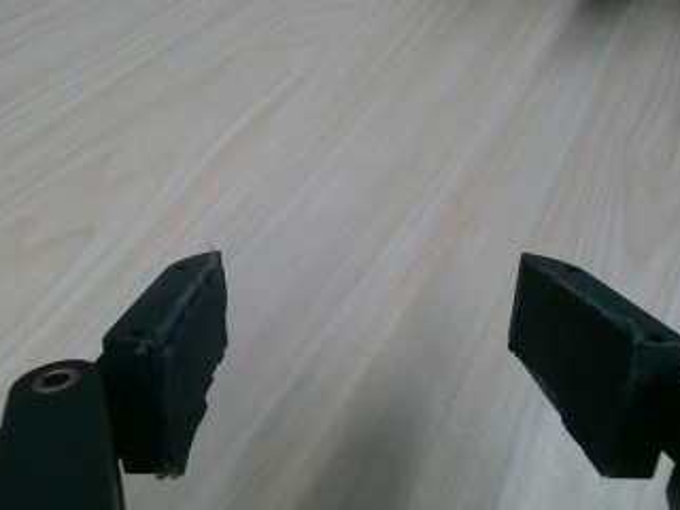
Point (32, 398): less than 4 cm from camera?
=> no
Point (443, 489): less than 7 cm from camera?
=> no
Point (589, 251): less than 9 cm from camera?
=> no
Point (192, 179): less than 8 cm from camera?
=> no
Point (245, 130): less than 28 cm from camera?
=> yes
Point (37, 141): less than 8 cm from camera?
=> no
